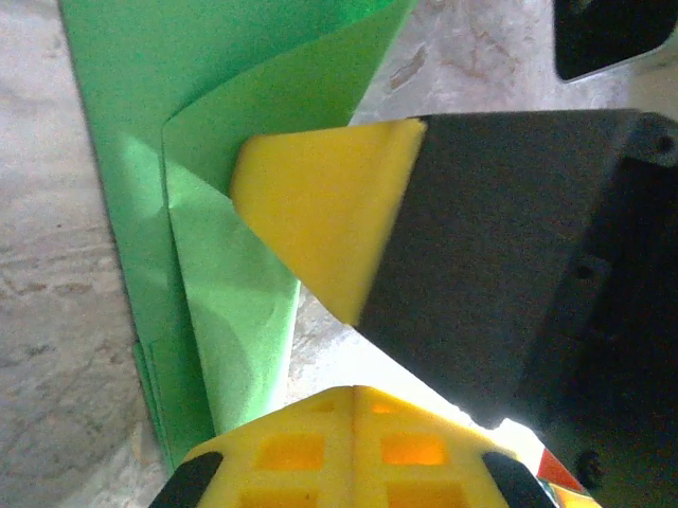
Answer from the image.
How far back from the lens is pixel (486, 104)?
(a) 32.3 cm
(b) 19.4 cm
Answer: (b)
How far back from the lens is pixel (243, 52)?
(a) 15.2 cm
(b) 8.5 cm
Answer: (b)
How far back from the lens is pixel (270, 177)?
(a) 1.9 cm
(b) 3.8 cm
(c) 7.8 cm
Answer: (c)
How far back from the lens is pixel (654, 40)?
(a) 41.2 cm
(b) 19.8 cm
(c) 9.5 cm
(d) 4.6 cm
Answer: (c)
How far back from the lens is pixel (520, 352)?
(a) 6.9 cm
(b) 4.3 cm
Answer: (a)
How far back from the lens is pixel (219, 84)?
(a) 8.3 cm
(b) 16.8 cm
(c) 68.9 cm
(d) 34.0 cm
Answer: (a)
